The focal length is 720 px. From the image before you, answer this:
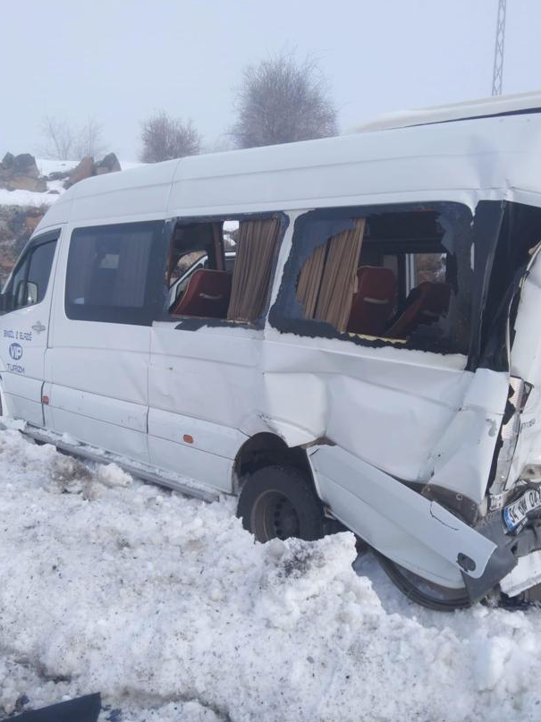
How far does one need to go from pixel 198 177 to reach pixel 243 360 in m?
1.46

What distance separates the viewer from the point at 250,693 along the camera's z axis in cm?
337

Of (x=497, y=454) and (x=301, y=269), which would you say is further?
(x=301, y=269)

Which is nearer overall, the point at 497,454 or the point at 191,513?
the point at 497,454

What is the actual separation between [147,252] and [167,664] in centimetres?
317

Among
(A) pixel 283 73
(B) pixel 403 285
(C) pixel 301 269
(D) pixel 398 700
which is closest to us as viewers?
(D) pixel 398 700

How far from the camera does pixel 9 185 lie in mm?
26167

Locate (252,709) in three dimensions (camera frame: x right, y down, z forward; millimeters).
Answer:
(-81, 1585, 3286)

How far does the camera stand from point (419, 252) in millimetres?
5580

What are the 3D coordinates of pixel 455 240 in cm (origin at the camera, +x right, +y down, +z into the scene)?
(93, -61, 366)

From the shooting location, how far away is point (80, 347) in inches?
247

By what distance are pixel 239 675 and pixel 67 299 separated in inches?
161

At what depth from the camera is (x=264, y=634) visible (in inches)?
143

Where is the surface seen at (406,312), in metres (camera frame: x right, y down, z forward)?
(0.86, -0.31, 4.58)

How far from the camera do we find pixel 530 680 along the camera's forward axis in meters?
3.15

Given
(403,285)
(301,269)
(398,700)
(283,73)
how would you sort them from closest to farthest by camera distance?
(398,700) < (301,269) < (403,285) < (283,73)

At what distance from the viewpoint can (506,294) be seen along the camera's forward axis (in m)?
3.47

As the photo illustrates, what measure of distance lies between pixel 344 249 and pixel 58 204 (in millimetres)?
3746

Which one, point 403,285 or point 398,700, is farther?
point 403,285

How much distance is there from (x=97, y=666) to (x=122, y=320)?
2.92m

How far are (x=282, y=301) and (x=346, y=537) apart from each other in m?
1.51

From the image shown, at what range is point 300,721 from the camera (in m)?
3.19

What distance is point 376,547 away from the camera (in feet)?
13.5
